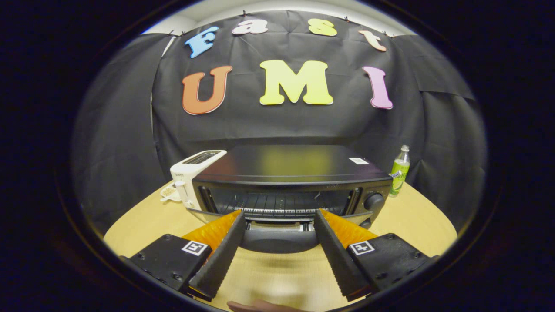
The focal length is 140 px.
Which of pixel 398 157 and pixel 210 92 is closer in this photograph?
pixel 398 157

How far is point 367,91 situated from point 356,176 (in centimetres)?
64.0

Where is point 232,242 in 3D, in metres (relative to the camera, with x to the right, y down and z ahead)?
(-0.039, 0.083, 0.092)

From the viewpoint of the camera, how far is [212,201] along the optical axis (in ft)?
0.747

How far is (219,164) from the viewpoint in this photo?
264 millimetres

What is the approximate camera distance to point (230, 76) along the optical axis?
0.594m

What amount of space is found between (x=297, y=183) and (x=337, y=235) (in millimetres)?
102

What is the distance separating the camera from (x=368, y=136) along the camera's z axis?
60.0 centimetres

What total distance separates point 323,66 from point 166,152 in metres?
1.057

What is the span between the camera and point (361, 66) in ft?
1.656

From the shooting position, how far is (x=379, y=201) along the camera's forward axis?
0.162m

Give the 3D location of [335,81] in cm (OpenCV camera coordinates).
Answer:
(28.8, -43.3, 56.5)

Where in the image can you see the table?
(416, 221)

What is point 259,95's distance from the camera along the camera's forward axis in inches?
24.10

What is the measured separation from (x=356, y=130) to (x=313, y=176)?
550mm

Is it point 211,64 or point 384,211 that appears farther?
point 211,64

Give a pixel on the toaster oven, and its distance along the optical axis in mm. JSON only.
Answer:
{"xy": [290, 182], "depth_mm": 184}

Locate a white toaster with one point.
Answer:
[192, 174]

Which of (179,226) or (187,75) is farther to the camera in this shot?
(187,75)

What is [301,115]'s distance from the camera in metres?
0.615

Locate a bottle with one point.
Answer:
[400, 170]
